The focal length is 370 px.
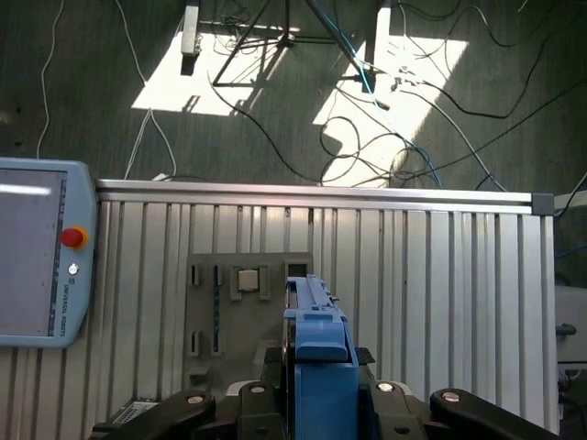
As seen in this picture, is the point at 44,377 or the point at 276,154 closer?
the point at 44,377

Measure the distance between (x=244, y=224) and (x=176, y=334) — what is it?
212mm

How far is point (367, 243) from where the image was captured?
615 millimetres

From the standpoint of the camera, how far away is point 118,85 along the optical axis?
4.887ft

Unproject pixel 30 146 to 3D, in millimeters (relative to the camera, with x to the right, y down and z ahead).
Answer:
(-1066, -319, 1472)

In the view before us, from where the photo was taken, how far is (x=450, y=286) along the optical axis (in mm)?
611

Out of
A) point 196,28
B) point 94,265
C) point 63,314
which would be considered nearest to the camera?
point 63,314

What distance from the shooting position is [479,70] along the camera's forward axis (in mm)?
1518

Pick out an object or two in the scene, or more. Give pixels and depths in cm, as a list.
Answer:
- small square silver chip (246, 280): 58.7 cm
- grey fixture plate (206, 313): 59.1 cm
- teach pendant (37, 261): 57.1 cm
- slatted table (440, 276): 61.2 cm
- disk (320, 352): 12.2 cm

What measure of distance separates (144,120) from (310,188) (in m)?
1.125

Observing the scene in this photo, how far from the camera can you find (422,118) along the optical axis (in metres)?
1.501

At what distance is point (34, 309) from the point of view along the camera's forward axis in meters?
0.564

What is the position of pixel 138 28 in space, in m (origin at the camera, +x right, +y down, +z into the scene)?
(-0.642, -0.819, 1.509)

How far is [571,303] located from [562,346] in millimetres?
133

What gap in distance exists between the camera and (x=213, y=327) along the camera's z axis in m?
0.576

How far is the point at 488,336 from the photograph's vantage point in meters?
0.605

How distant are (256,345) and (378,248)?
25.6cm

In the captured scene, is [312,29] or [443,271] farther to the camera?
[312,29]
